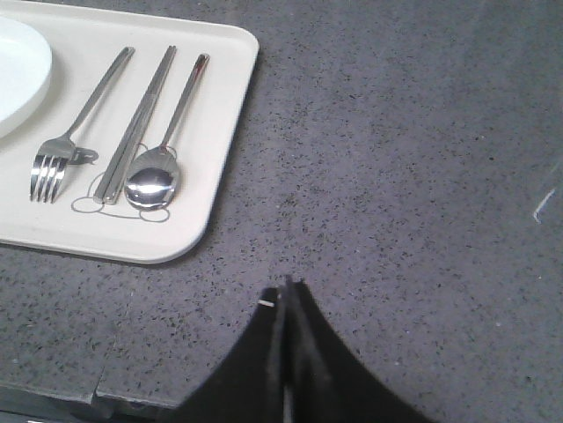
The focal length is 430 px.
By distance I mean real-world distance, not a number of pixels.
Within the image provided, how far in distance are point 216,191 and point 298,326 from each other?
0.23m

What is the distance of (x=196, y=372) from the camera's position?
0.783 ft

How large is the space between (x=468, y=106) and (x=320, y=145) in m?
0.14

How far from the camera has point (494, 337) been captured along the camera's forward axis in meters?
0.26

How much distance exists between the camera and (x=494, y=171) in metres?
0.34

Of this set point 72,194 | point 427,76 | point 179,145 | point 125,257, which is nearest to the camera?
point 125,257

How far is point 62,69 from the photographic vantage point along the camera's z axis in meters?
0.39

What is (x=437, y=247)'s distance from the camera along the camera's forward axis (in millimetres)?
294

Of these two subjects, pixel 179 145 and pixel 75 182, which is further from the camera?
pixel 179 145

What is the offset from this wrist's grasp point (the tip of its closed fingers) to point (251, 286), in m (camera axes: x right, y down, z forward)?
(-0.020, 0.021, 0.154)

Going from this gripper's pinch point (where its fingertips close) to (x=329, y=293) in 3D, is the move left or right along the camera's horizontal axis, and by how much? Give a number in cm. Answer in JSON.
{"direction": "right", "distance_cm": 2.9}

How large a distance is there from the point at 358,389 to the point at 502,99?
396 millimetres

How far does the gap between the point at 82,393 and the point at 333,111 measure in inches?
10.84

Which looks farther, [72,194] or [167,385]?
[72,194]

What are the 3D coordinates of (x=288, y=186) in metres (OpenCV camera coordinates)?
(0.007, -0.011, 0.321)

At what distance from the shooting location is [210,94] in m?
0.38

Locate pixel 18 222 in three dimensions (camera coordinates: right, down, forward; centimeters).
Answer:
(-17.4, 1.4, 29.2)

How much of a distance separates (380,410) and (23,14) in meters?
0.52

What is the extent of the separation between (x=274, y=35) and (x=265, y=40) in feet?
0.04

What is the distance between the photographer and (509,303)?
271mm

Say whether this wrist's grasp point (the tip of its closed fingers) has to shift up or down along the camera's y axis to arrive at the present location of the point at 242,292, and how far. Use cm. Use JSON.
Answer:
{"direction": "down", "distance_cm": 2.4}

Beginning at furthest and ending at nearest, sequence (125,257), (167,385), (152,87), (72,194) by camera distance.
1. (152,87)
2. (72,194)
3. (125,257)
4. (167,385)

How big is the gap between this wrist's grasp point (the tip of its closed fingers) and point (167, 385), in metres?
0.15

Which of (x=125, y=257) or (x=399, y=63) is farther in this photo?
(x=399, y=63)

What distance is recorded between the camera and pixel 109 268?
27.6cm

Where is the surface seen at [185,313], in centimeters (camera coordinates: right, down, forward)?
(-5.6, 6.7, 25.9)

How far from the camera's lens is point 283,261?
0.28 m
